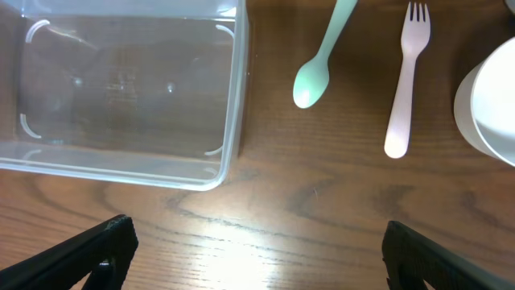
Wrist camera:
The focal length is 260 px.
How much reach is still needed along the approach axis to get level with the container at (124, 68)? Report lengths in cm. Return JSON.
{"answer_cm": 24.3}
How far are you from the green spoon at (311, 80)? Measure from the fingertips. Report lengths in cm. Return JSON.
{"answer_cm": 20.8}
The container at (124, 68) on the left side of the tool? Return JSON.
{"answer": true}
